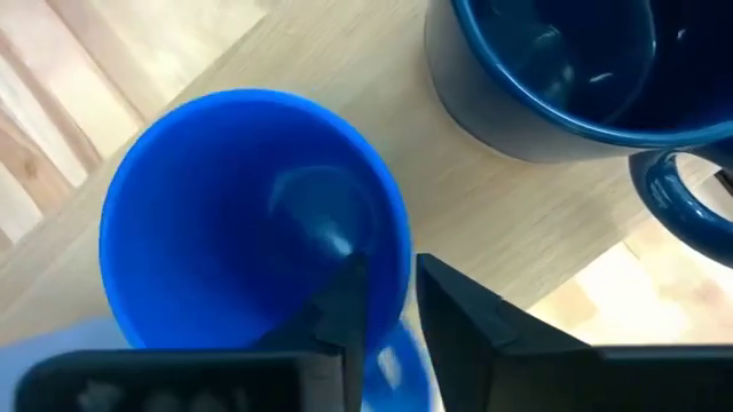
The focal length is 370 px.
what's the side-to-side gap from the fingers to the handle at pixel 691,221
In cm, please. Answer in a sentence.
The lateral shift required before the jaws line up with the handle at pixel 691,221 is 10.7cm right.
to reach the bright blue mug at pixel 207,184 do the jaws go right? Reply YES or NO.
NO
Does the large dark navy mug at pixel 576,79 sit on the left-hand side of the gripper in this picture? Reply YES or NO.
NO
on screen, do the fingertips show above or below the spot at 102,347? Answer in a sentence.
The fingertips appear above the spot at 102,347 in the picture.
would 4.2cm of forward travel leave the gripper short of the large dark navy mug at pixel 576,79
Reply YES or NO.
YES
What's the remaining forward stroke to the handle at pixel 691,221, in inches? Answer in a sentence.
The fingertips would draw level with the handle at pixel 691,221 after a forward move of 1.1in.
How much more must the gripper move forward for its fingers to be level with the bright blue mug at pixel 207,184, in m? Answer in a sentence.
For the fingertips to be even with the bright blue mug at pixel 207,184, the arm must advance 0.035m.
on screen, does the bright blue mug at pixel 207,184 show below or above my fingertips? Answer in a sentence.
The bright blue mug at pixel 207,184 appears above the fingertips in the frame.
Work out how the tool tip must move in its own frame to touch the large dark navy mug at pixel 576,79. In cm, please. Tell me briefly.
The gripper should go 9.4cm right, 5.1cm up and 9.8cm forward.
